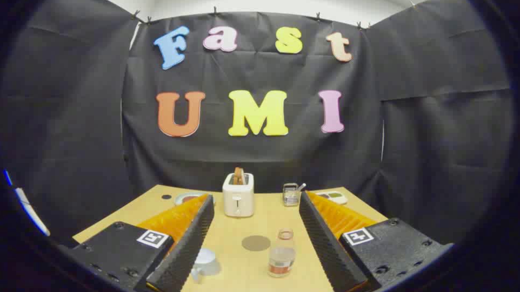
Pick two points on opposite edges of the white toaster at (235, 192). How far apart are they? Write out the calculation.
Physical size ≈ 11.6 cm
Opposite edges: (222, 192), (254, 192)
Size in pixels = 254 - 222 = 32 px
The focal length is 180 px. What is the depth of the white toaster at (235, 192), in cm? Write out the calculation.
Depth = focal length × physical size / size in pixels = 180 × 11.6 / 32 = 65.2 cm
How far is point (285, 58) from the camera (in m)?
1.050
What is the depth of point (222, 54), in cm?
102.6
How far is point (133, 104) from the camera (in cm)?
94.4
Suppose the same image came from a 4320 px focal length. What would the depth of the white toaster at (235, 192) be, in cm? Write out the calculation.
Depth = focal length × physical size / size in pixels = 4320 × 11.6 / 32 = 1566.0 cm
